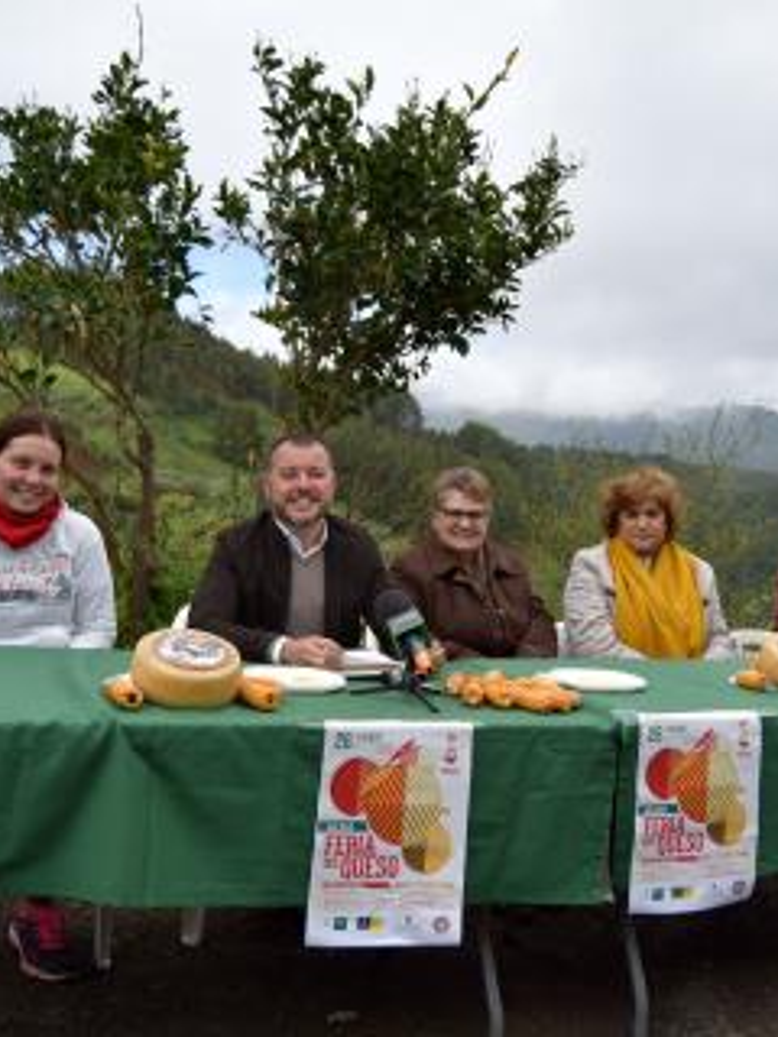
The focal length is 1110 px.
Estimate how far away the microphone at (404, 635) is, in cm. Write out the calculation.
Edges: (385, 584), (423, 676)
Real size across the view ~ 24.7 cm
Size in the image = sqrt((423 - 385)**2 + (676 - 584)**2) = 100 px
Depth = focal length * real size / size in the image = 1110 * 24.7 / 100 = 274.2 cm
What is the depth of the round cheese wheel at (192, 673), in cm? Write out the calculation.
Edges: (129, 668), (243, 668)
Real size across the view ~ 24.1 cm
Size in the image = 243 - 129 = 114 px
Depth = focal length * real size / size in the image = 1110 * 24.1 / 114 = 234.7 cm
